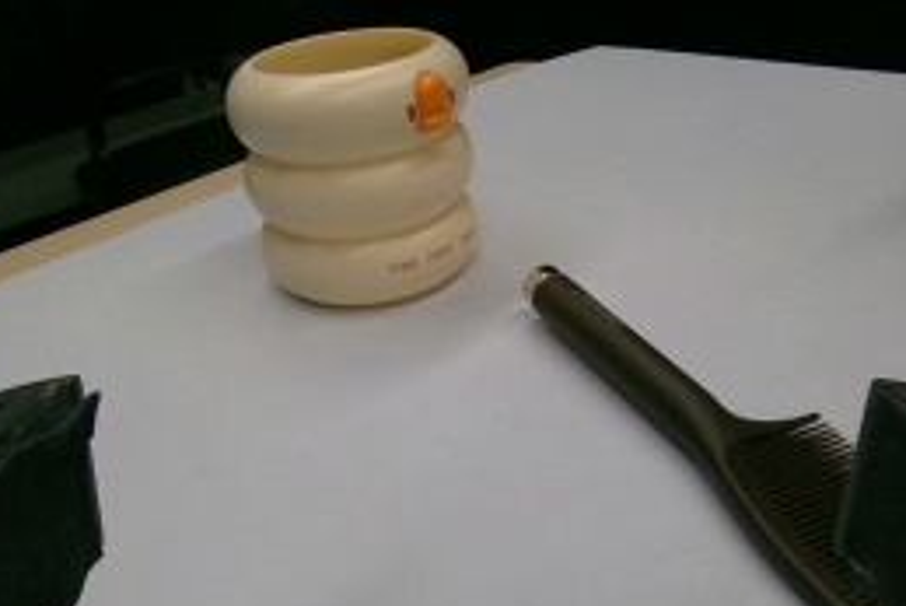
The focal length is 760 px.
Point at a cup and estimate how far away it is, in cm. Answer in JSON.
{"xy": [348, 96], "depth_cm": 28.6}
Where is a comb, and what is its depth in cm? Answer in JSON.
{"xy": [774, 464], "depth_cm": 22.7}
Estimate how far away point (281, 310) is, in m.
0.346
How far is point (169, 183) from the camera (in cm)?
116.0
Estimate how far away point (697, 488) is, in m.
0.232
